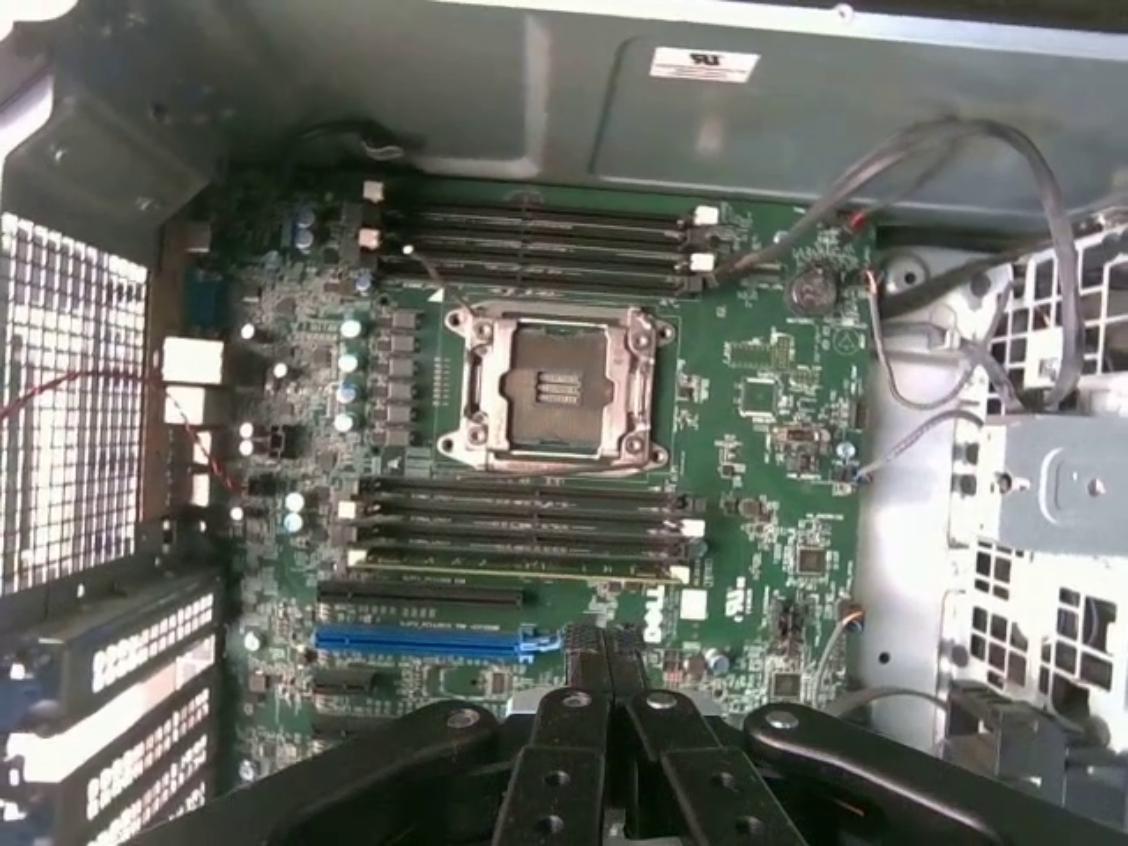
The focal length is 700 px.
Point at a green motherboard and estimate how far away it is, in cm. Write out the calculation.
Pixel: (519, 427)
Edges: (239, 476), (863, 411)
Size in the image = √((863 − 239)² + (476 − 411)²) = 627 px
Physical size ≈ 28.4 cm
Distance from the camera = focal length × physical size / size in the image = 700 × 28.4 / 627 = 31.7 cm
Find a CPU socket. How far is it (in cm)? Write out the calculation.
Pixel: (557, 378)
Edges: (463, 385), (651, 393)
Size in the image = √((651 − 463)² + (393 − 385)²) = 188 px
Physical size ≈ 8.4 cm
Distance from the camera = focal length × physical size / size in the image = 700 × 8.4 / 188 = 31.3 cm
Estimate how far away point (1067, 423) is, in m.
0.243
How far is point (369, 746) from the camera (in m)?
0.091
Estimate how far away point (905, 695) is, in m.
0.336
